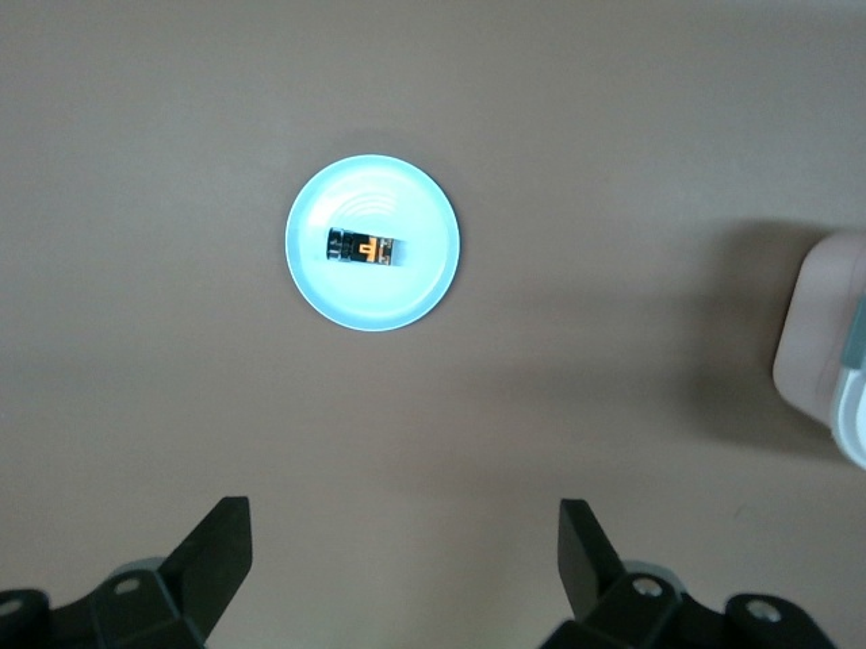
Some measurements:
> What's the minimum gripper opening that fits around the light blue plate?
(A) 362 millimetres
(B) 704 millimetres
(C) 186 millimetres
C
